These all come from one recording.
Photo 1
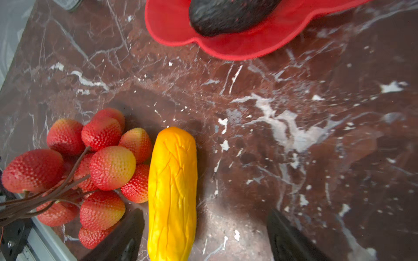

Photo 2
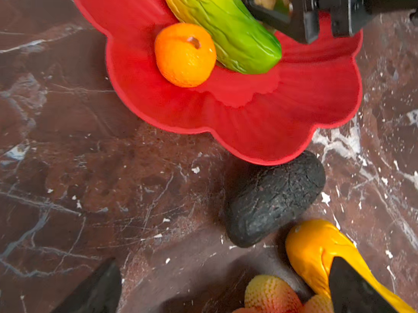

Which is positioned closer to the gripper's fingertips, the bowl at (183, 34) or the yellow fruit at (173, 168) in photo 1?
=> the yellow fruit
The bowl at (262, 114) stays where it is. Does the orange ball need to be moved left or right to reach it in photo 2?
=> right
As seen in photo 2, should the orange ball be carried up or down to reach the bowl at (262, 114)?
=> down
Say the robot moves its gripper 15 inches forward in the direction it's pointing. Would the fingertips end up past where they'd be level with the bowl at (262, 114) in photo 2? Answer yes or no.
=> yes
